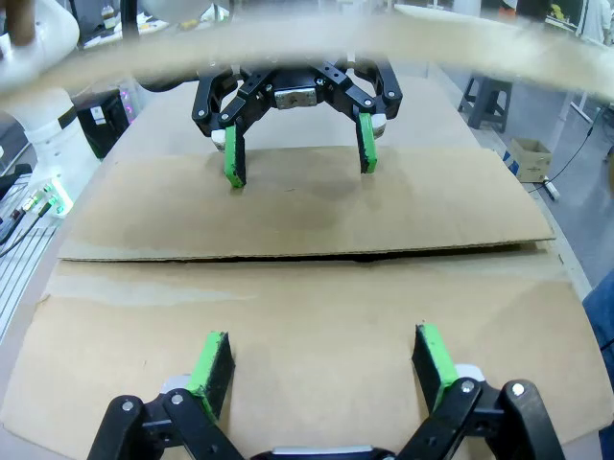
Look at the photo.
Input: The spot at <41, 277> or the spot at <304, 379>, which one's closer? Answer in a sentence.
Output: That's the spot at <304, 379>.
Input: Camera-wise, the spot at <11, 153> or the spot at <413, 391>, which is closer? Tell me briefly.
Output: Going with the spot at <413, 391>.
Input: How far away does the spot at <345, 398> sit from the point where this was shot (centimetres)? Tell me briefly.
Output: 13.5 cm from the camera.
